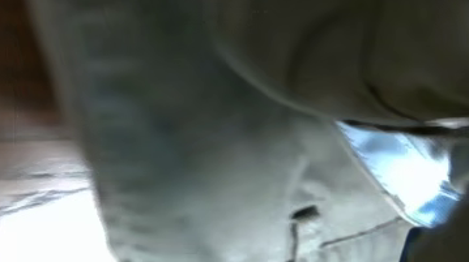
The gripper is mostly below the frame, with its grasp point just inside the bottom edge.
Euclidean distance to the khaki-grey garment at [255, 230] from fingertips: 4.0 cm
